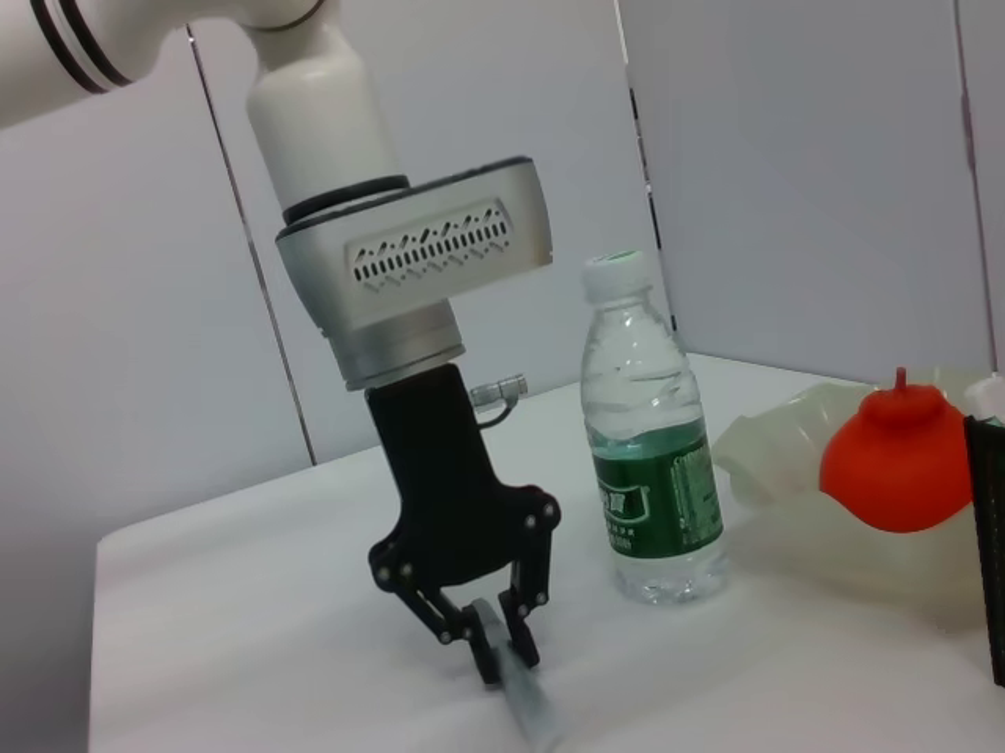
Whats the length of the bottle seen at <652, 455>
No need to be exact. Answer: Estimated 7 inches.
